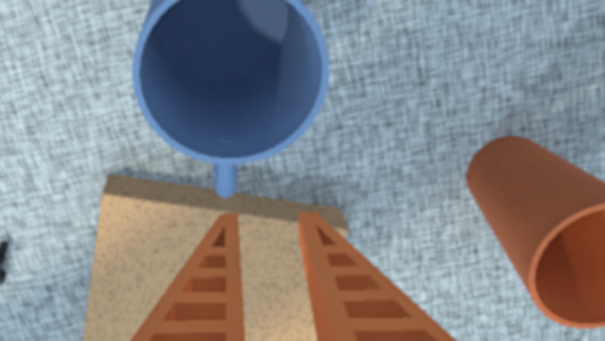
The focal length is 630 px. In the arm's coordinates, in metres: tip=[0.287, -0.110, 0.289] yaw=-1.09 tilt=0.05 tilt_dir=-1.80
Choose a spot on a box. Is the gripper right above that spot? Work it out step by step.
Box: at (272, 282)
Going straight down, the gripper lands at: (228, 25)
Error right in the picture ≈ 0.025 m
Error up in the picture ≈ -0.161 m
Picture right, in the arm's axes = (cos(yaw), sin(yaw)) = (cos(-1.09), sin(-1.09)) = (0.462, -0.887)
Picture up, in the arm's axes = (-sin(yaw), cos(yaw)) = (0.887, 0.462)
Move = error right × picture right + error up × picture up = 0.025 × (0.462, -0.887) + (-0.161) × (0.887, 0.462) = (-0.131, -0.097) m
Target = tip + move = (0.287, -0.110) + (-0.131, -0.097) = (0.156, -0.207) m
Distance to move = √((-0.131)² + (-0.097)²) = 0.163 m
Lined up (within 0.02 m)? 0.163 ≥ 0.02, so no
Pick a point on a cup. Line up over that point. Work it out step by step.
Cup: at (585, 254)
Going straight down, the gripper lands at: (228, 25)
Error right in the picture ≈ 0.196 m
Error up in the picture ≈ -0.123 m
Picture right, in the arm's axes = (cos(yaw), sin(yaw)) = (cos(-1.09), sin(-1.09)) = (0.462, -0.887)
Picture up, in the arm's axes = (-sin(yaw), cos(yaw)) = (0.887, 0.462)
Move = error right × picture right + error up × picture up = 0.196 × (0.462, -0.887) + (-0.123) × (0.887, 0.462) = (-0.019, -0.231) m
Target = tip + move = (0.287, -0.110) + (-0.019, -0.231) = (0.268, -0.341) m
Distance to move = √((-0.019)² + (-0.231)²) = 0.232 m
Lined up to begin with (within 0.02 m)? 0.232 ≥ 0.02, so no
